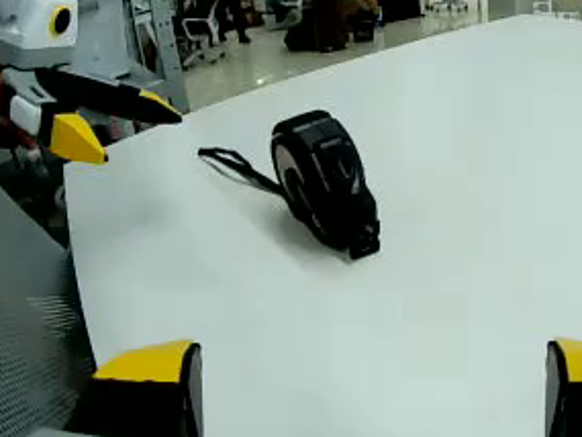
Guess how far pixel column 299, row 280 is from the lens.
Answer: 0.291 m.
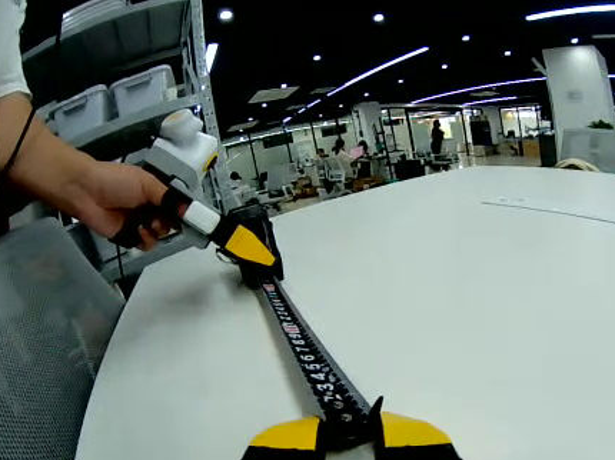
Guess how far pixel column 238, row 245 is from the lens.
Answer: 0.293 m.
